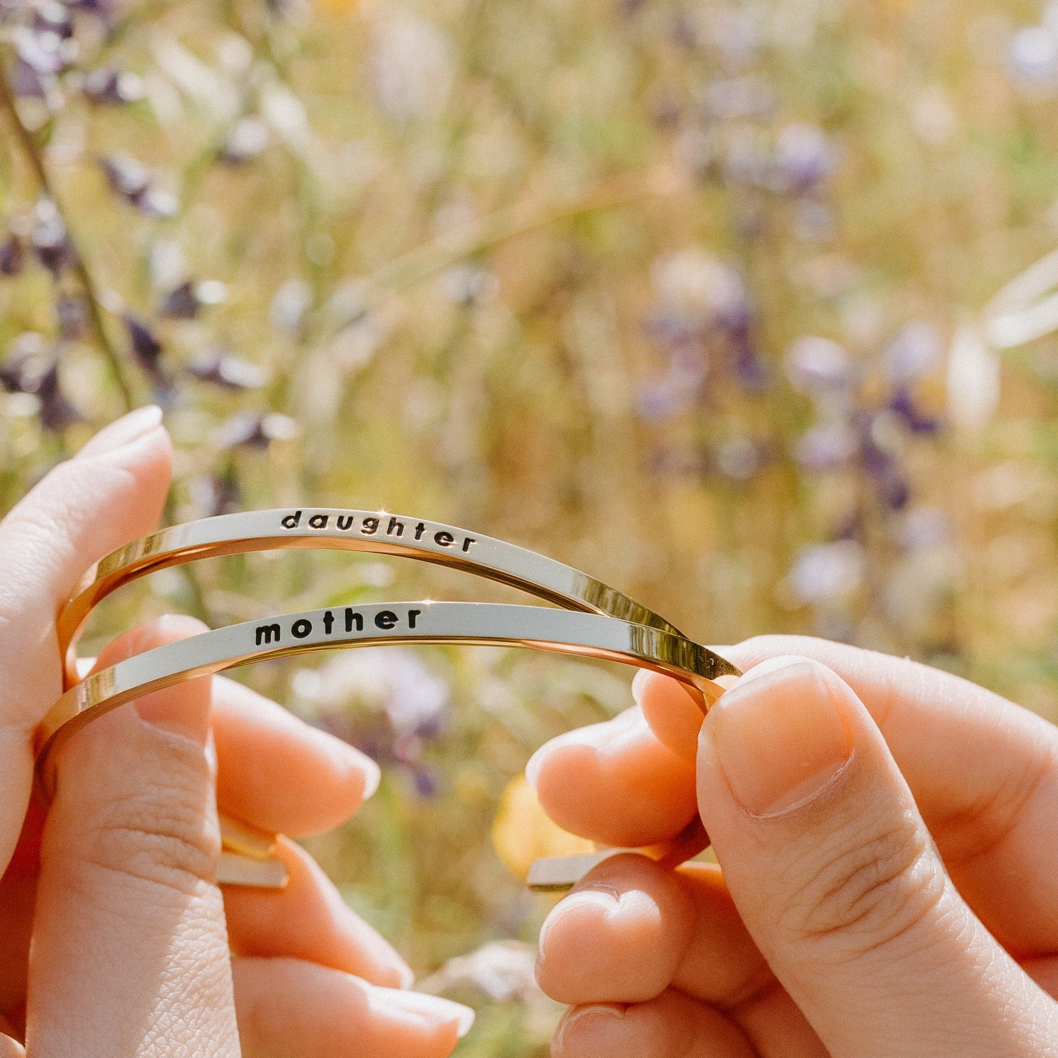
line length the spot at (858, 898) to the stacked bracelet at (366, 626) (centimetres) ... 5
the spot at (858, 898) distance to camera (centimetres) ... 19
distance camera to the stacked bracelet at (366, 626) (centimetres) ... 18
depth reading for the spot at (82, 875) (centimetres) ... 19
